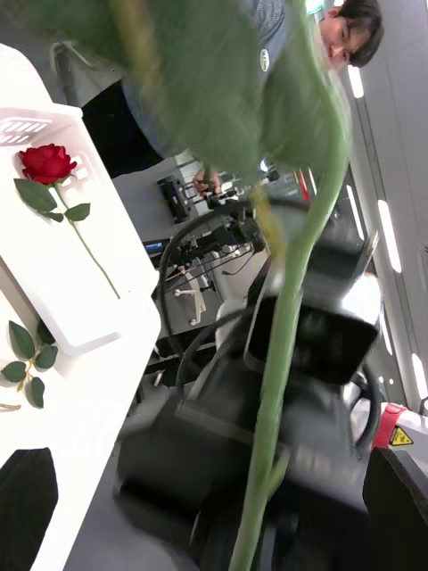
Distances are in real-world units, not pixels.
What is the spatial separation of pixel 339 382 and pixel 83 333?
1.681 ft

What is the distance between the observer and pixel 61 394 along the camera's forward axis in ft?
1.752

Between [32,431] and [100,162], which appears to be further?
[100,162]

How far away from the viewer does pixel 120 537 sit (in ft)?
5.177

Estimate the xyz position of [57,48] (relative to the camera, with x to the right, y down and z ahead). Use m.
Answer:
(-0.754, -1.159, 1.687)

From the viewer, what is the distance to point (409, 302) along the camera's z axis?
4.564 m

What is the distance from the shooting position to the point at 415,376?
486.0 centimetres

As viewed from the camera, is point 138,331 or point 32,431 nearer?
point 32,431

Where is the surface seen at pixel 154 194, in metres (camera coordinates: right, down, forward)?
(-0.643, -1.030, 3.919)

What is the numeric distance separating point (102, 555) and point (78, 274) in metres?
1.413

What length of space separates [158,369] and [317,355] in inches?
86.29

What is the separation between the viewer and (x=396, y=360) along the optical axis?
4.952m

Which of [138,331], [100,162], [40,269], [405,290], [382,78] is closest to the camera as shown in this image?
[40,269]

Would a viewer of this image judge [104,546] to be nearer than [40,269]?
No

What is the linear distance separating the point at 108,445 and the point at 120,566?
4.446 ft

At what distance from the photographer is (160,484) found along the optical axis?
0.131m

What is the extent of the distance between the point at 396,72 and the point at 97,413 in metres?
4.423

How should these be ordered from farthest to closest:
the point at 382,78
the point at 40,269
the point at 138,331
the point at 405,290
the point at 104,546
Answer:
1. the point at 405,290
2. the point at 382,78
3. the point at 104,546
4. the point at 138,331
5. the point at 40,269

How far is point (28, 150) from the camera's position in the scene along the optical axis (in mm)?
591

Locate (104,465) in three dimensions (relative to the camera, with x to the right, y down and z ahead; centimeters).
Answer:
(-17.8, 29.8, 57.6)

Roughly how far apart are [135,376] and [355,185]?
477.0 cm

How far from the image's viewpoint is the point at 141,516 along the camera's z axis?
12.8 centimetres

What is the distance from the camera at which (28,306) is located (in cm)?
53.1
